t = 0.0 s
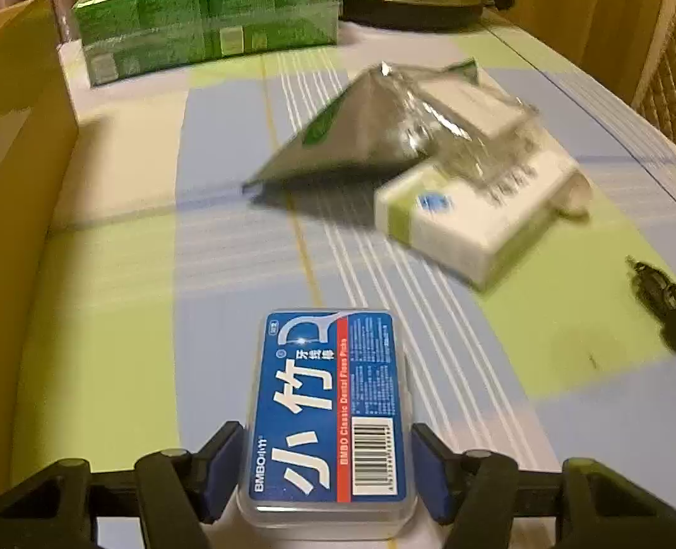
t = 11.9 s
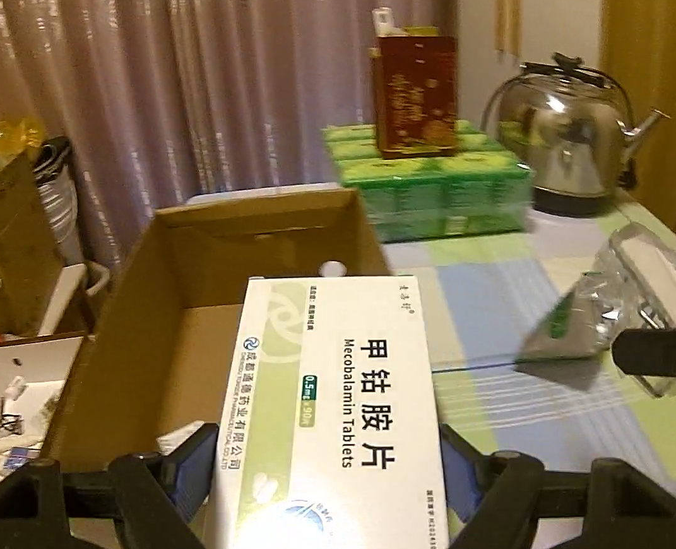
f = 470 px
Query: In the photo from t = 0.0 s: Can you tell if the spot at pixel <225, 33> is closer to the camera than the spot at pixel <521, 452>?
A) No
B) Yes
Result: A) No
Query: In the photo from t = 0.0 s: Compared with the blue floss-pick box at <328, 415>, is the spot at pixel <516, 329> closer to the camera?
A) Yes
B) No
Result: B) No
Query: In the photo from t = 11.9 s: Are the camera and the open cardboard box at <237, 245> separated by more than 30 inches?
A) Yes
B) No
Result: B) No
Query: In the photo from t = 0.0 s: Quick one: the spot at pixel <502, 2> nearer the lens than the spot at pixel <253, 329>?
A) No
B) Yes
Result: A) No
